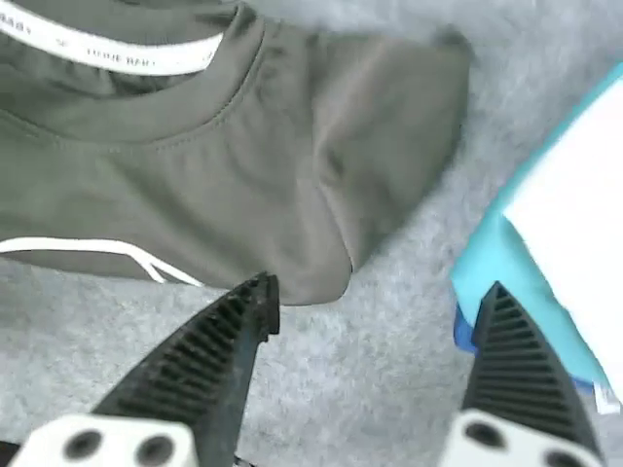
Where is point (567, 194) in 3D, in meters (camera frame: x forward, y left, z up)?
(0.151, -0.089, 0.012)

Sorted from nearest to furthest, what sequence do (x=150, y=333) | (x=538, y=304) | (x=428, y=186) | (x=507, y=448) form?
(x=507, y=448) → (x=538, y=304) → (x=428, y=186) → (x=150, y=333)

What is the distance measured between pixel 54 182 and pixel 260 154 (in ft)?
0.34

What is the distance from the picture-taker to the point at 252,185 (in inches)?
8.56

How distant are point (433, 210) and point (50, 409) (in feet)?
0.86

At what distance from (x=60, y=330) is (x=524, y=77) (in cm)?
27.5

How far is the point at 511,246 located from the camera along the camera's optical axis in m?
0.18

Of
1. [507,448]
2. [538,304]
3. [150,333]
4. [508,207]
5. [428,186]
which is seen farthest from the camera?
[150,333]

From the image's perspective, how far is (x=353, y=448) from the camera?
11.15 inches

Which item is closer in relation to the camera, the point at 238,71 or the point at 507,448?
the point at 507,448

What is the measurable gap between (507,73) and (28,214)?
24.1cm

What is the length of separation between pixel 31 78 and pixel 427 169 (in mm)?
187

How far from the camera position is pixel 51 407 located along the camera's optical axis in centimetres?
27.8

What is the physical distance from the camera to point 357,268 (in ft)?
0.77

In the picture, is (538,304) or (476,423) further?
(538,304)

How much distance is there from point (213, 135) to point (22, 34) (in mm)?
91

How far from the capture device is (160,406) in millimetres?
83

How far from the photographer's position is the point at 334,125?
20.6cm

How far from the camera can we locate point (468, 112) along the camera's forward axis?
0.20m

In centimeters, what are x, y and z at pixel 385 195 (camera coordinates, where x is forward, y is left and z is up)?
(21.8, -3.9, 1.6)

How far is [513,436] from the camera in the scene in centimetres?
7.1

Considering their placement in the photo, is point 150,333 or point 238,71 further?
point 150,333

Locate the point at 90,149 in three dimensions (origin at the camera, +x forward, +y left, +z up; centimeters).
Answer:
(21.2, 10.3, 3.8)
